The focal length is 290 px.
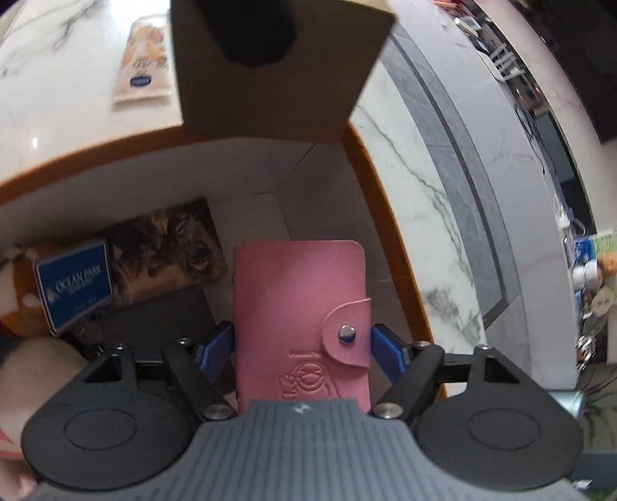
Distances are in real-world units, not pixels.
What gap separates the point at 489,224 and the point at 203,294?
4.479ft

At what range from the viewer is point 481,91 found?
3.600 feet

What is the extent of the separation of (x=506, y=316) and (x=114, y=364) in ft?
4.842

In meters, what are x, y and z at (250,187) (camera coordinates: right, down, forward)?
(-0.038, -0.052, 0.197)

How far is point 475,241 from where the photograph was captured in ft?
3.508

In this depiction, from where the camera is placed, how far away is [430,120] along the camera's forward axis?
110.9cm

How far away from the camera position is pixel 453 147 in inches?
45.15

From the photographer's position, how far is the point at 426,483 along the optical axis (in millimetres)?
34

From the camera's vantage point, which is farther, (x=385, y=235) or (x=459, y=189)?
(x=459, y=189)

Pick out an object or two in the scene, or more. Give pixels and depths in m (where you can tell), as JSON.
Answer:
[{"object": "blue Ocean Park pack", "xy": [75, 285]}, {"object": "dark patterned card", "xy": [169, 247], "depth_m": 0.171}, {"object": "pink snap-button card holder", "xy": [298, 300], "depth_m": 0.122}, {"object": "pale printed packet", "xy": [142, 61], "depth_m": 0.189}, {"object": "orange-rimmed box", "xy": [78, 164], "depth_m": 0.082}]

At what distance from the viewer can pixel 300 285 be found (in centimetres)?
12.3

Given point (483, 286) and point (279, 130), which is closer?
point (279, 130)

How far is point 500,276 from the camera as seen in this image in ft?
3.703

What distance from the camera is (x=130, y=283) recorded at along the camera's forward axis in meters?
0.155

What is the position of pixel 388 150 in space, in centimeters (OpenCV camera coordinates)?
(10.0, -13.1, 31.7)

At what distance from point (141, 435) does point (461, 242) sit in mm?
396

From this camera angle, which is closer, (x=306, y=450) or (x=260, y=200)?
(x=306, y=450)

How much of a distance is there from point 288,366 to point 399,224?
22.7 centimetres
